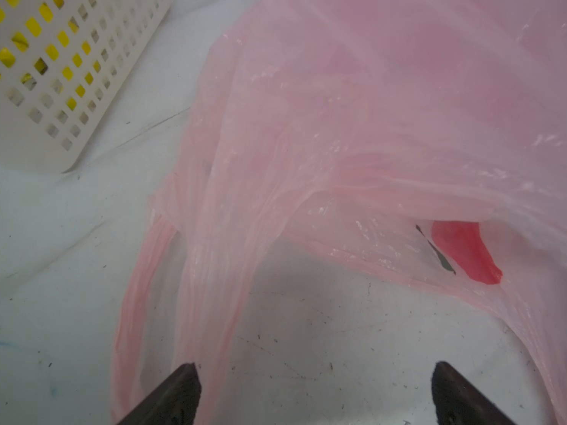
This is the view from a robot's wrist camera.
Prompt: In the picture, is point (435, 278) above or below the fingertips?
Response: Above.

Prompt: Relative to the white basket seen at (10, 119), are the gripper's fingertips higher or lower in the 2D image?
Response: Lower.

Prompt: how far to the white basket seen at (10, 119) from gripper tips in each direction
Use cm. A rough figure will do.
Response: 16 centimetres left; 7 centimetres up; 9 centimetres forward.

